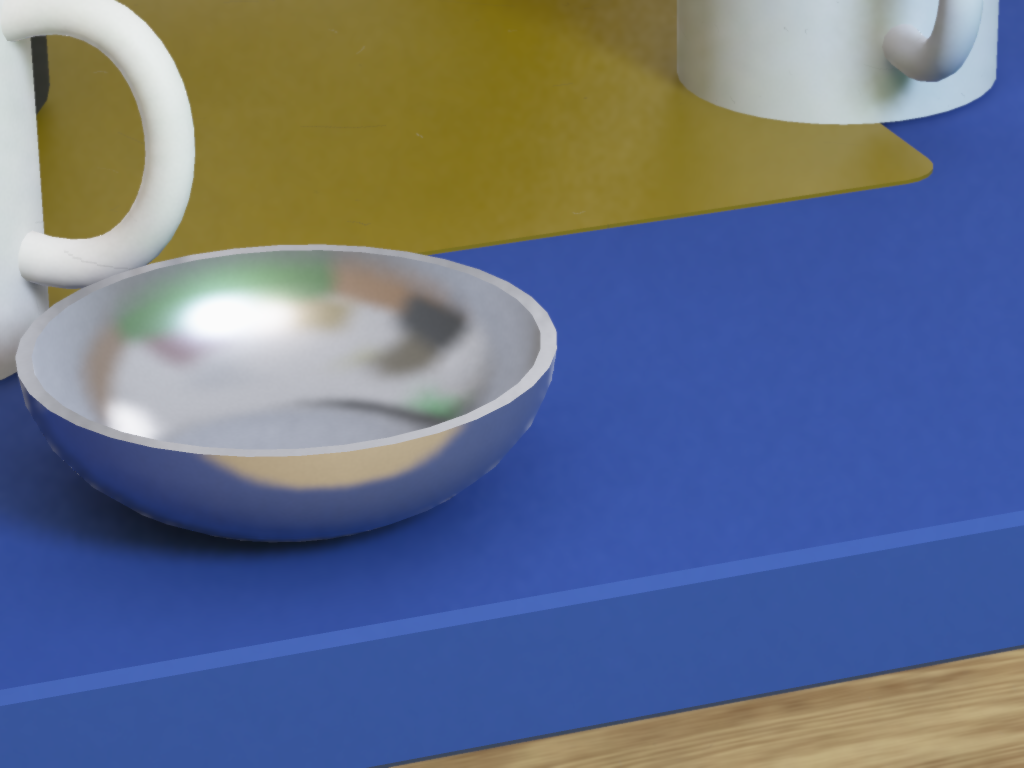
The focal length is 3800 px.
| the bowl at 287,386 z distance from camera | 0.745 meters. |
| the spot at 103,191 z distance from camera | 0.862 meters. |
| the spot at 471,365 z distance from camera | 0.734 meters. |
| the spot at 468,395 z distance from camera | 0.730 meters. |
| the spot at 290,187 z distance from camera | 0.863 meters. |
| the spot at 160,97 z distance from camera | 0.738 meters. |
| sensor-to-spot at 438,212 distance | 0.847 meters. |
